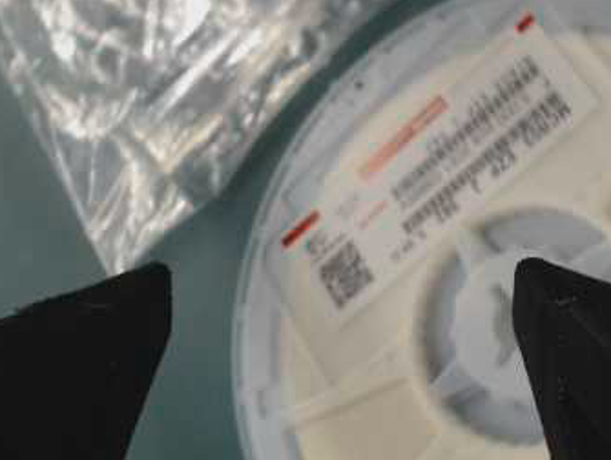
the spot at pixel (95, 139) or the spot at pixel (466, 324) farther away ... the spot at pixel (95, 139)
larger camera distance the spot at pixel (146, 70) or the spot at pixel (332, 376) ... the spot at pixel (146, 70)
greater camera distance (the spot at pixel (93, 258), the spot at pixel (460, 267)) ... the spot at pixel (93, 258)
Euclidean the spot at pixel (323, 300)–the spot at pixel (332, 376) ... 2.1 centimeters
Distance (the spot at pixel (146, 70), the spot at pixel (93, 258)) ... 6.2 centimeters
